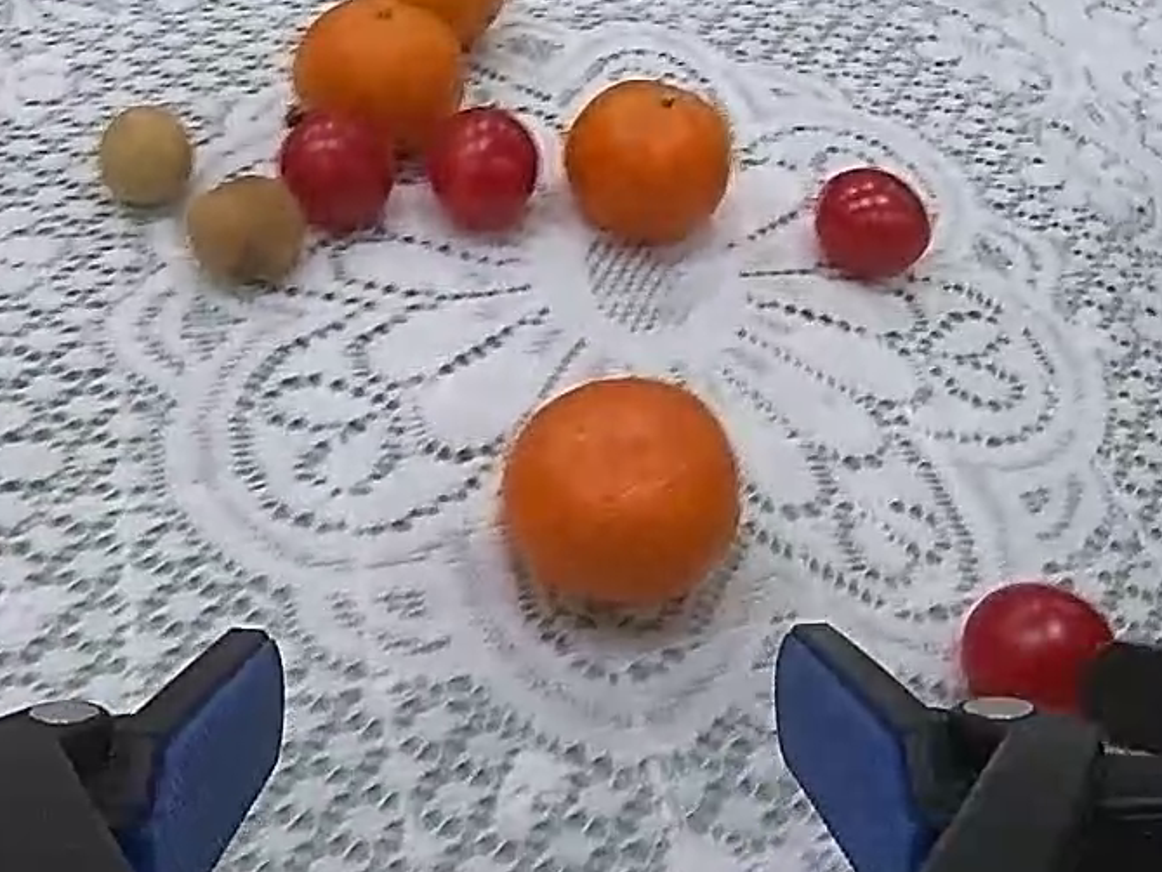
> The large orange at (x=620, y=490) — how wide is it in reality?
The large orange at (x=620, y=490): about 4.7 centimeters.
